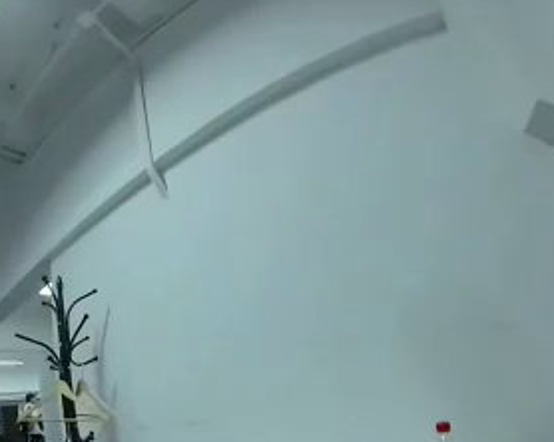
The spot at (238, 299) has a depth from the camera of 101.0 cm.
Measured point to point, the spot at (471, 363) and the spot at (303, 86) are 109.2 cm apart.
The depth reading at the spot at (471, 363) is 67.7 cm.
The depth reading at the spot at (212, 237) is 115.7 cm.
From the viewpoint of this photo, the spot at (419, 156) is 95.8 cm away.
